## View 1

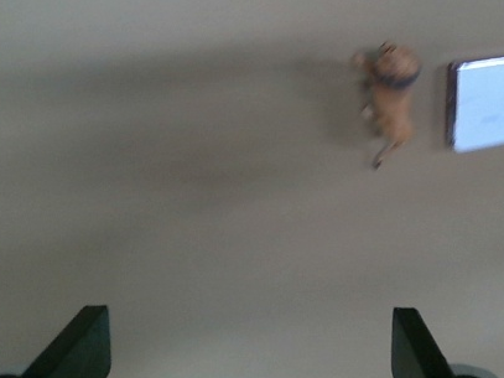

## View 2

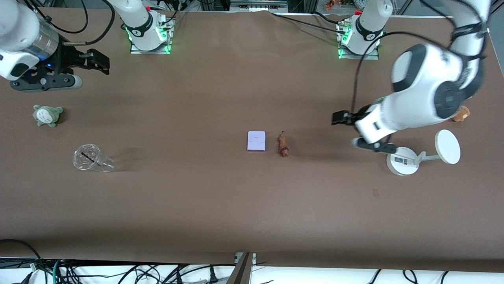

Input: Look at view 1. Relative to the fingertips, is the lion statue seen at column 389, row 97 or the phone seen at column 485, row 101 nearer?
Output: The lion statue is the closer one.
